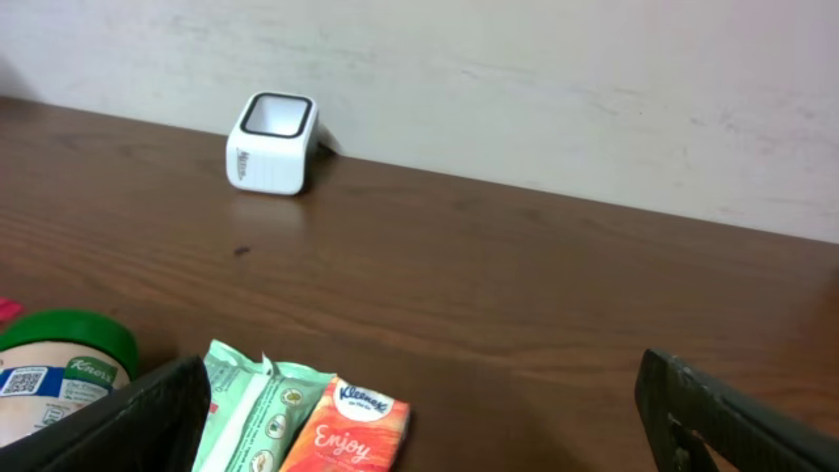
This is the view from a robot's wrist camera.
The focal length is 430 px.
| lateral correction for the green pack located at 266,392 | Left. |
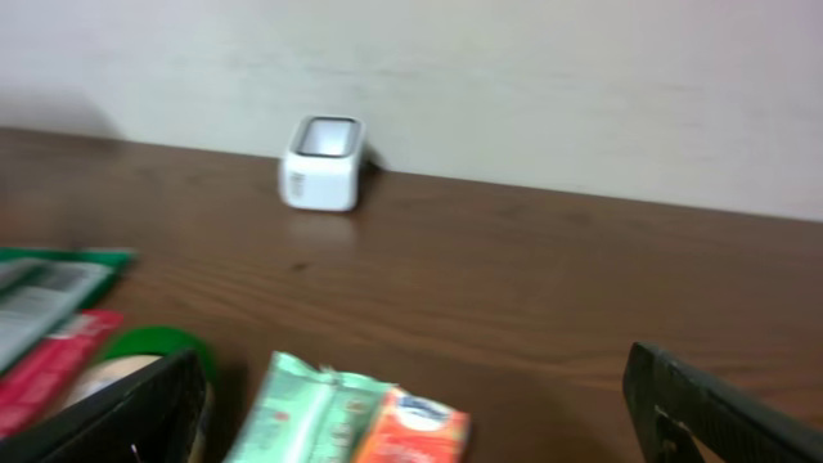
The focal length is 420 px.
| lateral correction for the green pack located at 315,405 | Left. |
